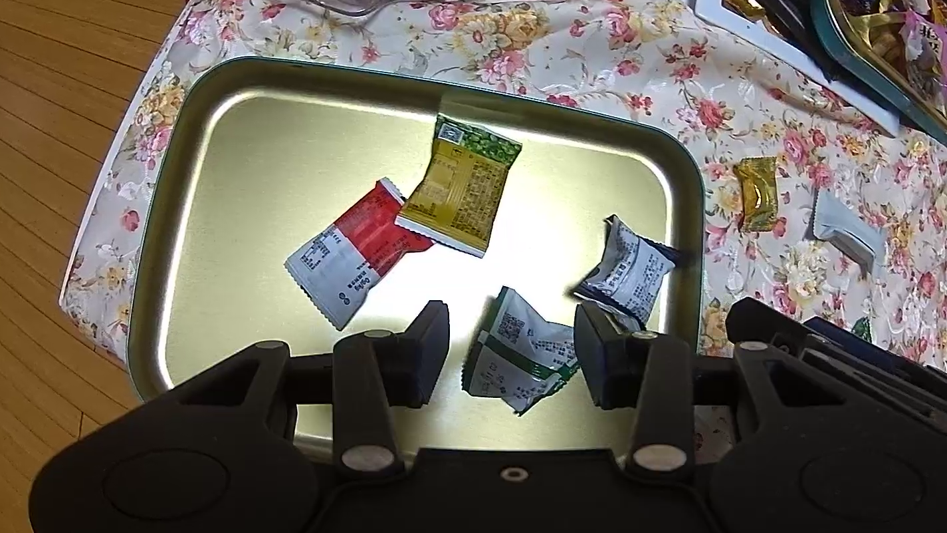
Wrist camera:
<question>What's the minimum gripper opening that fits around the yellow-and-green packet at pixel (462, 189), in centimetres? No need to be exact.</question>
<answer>~4 centimetres</answer>
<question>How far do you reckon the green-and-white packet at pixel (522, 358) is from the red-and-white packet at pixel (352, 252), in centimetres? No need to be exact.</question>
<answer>~10 centimetres</answer>
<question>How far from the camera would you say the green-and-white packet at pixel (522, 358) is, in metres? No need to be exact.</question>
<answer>~0.25 metres</answer>
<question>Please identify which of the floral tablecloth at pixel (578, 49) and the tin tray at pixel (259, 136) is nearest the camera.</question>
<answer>the tin tray</answer>
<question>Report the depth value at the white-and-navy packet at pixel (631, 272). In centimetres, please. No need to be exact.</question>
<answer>~26 centimetres</answer>
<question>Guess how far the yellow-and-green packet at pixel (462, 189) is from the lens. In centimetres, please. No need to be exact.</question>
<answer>~27 centimetres</answer>
